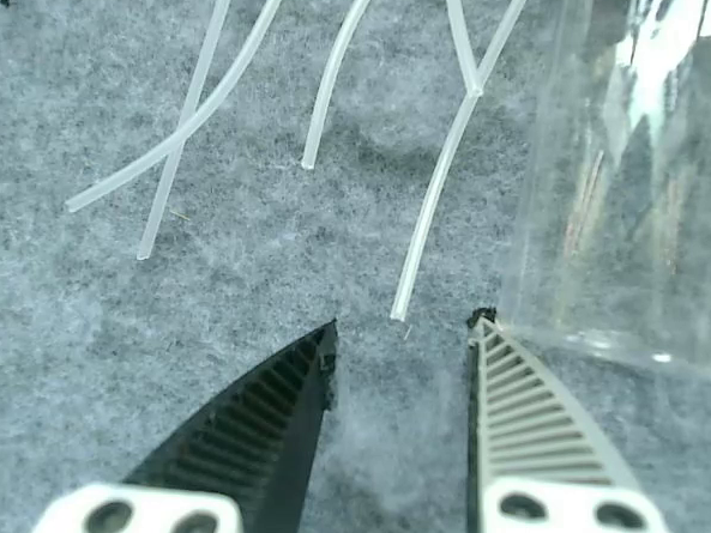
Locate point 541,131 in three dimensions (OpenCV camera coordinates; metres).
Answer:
(0.045, -0.033, 0.131)

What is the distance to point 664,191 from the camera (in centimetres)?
12.6

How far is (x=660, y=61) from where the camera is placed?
12.7 cm

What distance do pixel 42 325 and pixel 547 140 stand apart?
5.58 inches

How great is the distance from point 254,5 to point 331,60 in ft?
0.087

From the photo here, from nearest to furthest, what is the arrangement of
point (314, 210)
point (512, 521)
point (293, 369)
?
point (512, 521)
point (293, 369)
point (314, 210)

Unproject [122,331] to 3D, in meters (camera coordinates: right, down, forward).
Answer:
(-0.062, 0.017, 0.146)

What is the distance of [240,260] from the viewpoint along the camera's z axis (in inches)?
5.56

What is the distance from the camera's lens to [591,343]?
0.420 feet

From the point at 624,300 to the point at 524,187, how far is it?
0.114ft

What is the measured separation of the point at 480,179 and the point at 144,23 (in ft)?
0.330

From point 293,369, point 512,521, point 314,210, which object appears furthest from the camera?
point 314,210

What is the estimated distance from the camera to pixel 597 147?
12.9 centimetres

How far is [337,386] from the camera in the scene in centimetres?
13.7

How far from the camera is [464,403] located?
13.0 cm

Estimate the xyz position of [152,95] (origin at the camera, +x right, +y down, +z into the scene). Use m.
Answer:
(-0.055, -0.047, 0.147)

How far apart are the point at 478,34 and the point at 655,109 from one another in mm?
45

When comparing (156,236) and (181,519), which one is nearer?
(181,519)

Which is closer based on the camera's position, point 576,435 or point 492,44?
point 576,435

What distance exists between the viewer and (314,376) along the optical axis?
11.7cm

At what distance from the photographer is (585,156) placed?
12.9 cm

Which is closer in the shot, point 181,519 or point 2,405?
point 181,519

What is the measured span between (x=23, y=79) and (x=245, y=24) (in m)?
0.067
